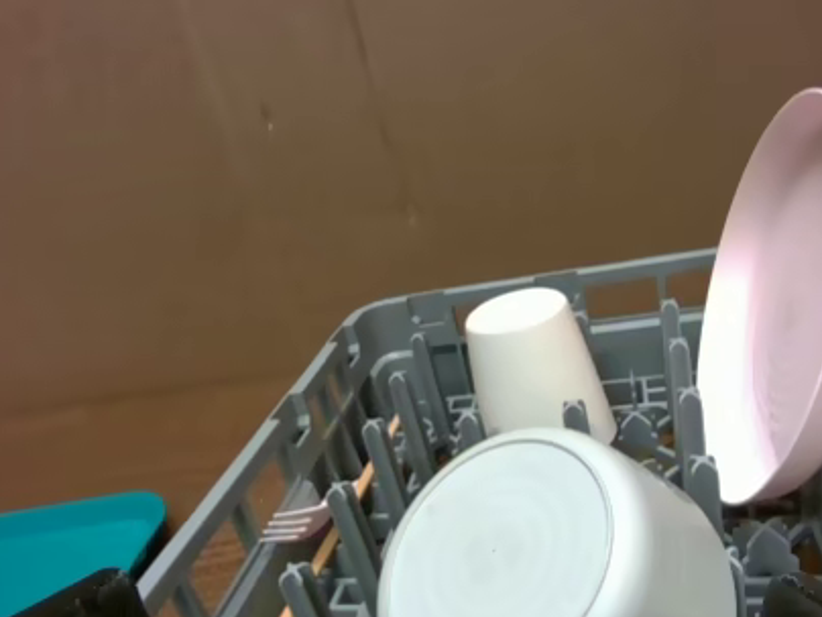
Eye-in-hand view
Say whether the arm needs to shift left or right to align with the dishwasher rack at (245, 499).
left
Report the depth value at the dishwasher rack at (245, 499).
approx. 32.0 centimeters
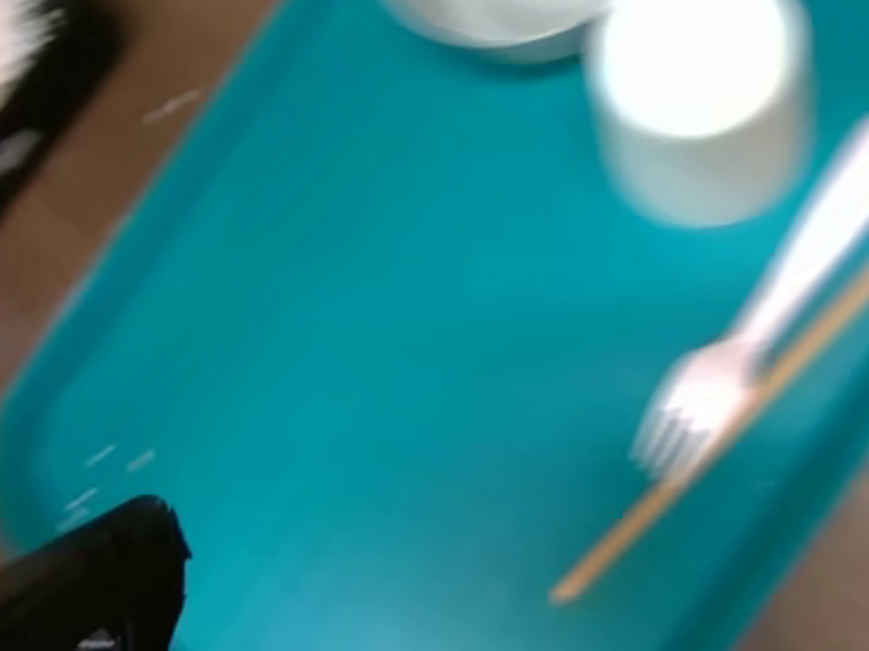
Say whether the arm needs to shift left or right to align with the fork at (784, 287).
right
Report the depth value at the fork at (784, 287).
approx. 27.5 centimeters
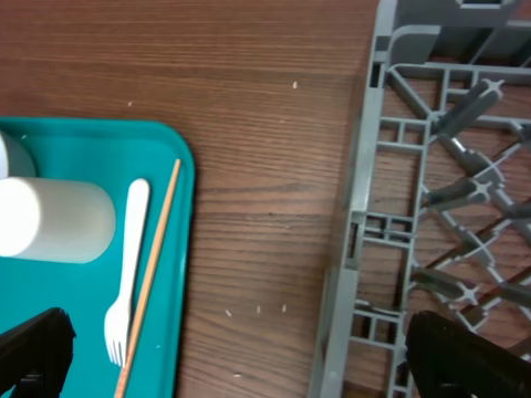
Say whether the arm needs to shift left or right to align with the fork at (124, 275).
left
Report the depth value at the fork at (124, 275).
approx. 30.6 centimeters
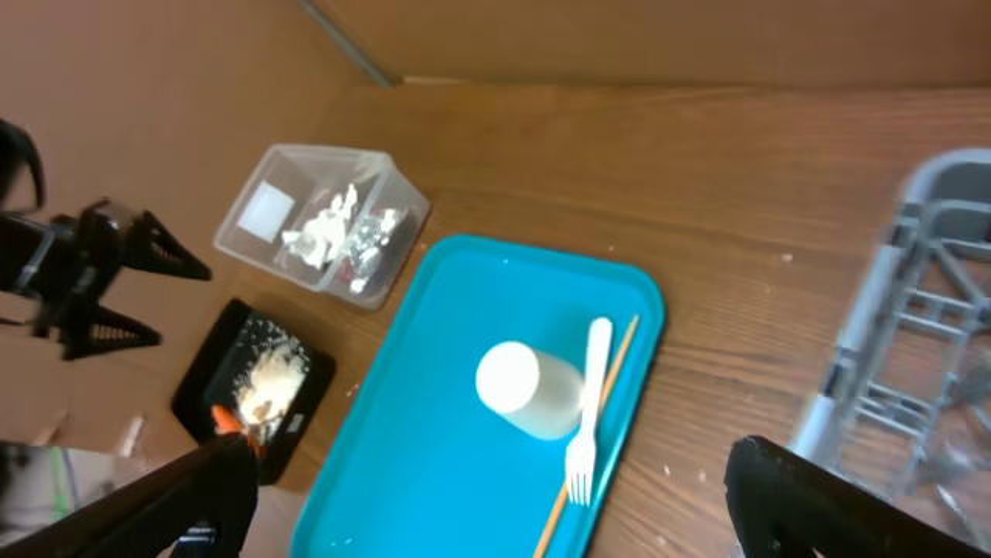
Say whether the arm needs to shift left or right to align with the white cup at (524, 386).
right
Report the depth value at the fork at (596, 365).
approx. 43.7 centimeters
